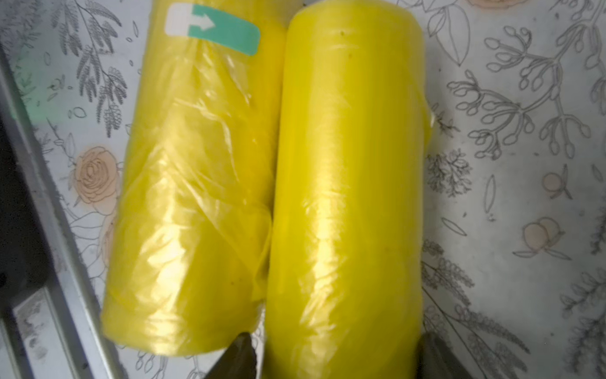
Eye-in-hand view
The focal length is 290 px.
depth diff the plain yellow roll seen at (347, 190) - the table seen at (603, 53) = -2 cm
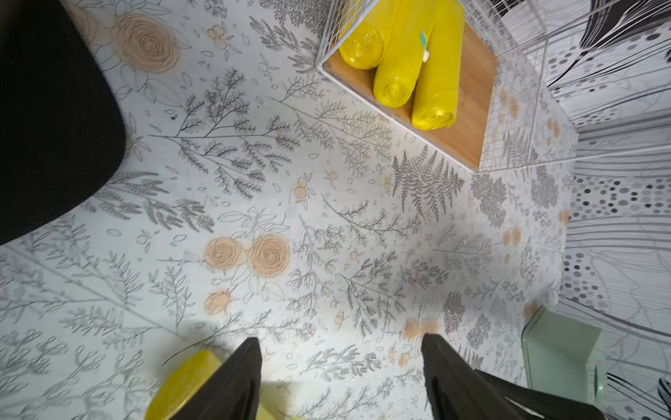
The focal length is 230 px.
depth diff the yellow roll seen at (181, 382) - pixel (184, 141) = -3 cm
